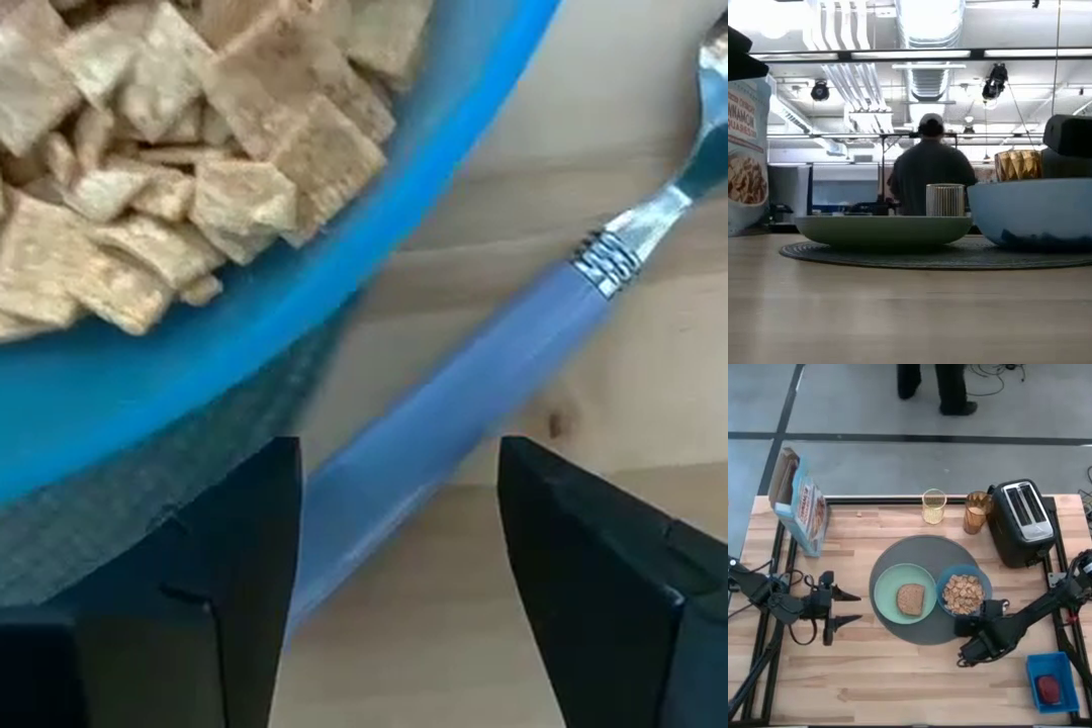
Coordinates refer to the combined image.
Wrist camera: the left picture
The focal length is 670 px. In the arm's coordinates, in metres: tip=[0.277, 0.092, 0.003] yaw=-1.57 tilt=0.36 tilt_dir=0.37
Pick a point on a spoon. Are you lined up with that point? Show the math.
Spoon: pixel (676, 182)
Going straight down, the gripper lands at: (418, 466)
Offset right in the picture ~ 0.046 m
Offset up in the picture ~ 0.051 m
Picture right, in the arm's axes = (cos(yaw), sin(yaw)) = (cos(-1.57), sin(-1.57)) = (0.001, -1.000)
Picture up, in the arm's axes = (-sin(yaw), cos(yaw)) = (1.000, 0.001)
Move = offset right * picture right + offset up * picture up = 0.046 * (0.001, -1.000) + 0.051 * (1.000, 0.001) = (0.051, -0.046) m
Target = tip + move = (0.277, 0.092) + (0.051, -0.046) = (0.328, 0.046) m
Distance to move = sqrt(0.051**2 + (-0.046)**2) = 0.069 m
Lined up (within 0.02 m)? 0.069 >= 0.02, so no
